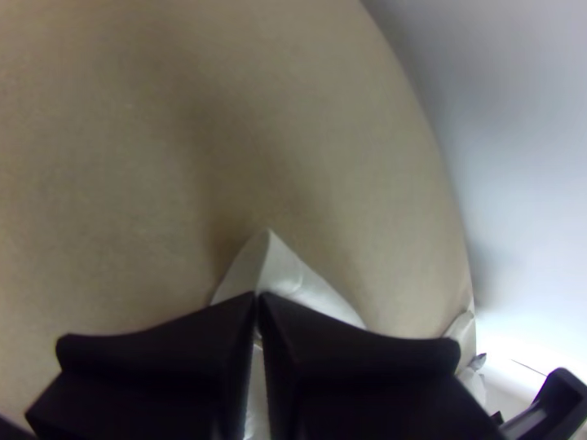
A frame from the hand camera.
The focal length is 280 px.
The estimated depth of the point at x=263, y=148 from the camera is 13 cm.
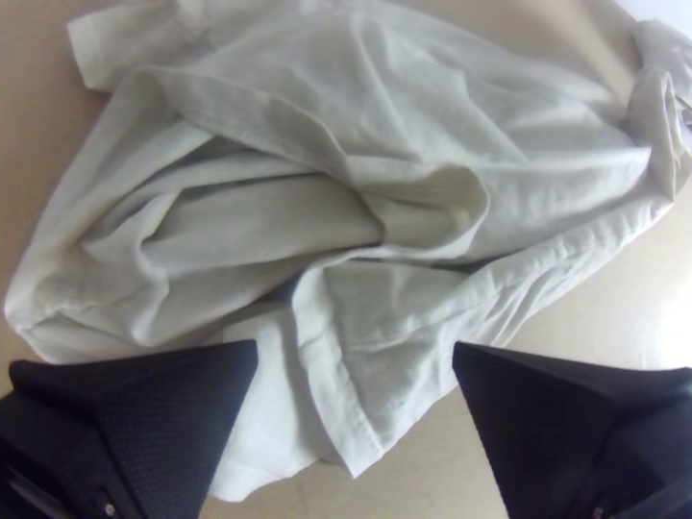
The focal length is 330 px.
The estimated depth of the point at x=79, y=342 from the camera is 14 cm.
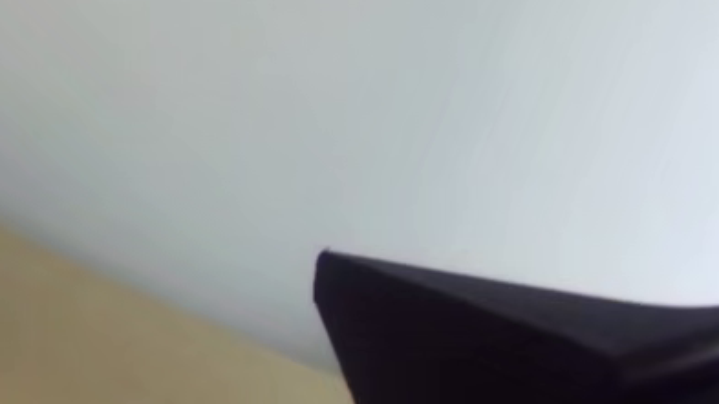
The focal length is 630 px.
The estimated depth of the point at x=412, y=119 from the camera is 72 cm.
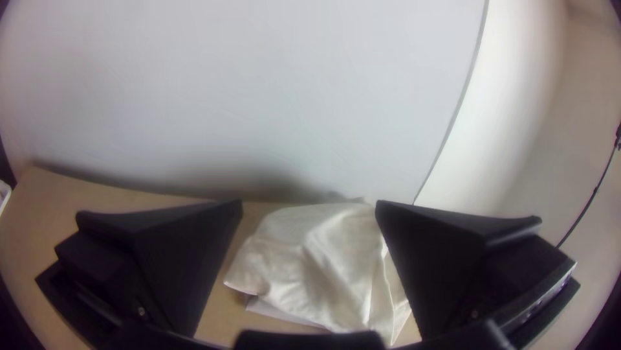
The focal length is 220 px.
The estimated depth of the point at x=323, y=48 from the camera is 46 cm.
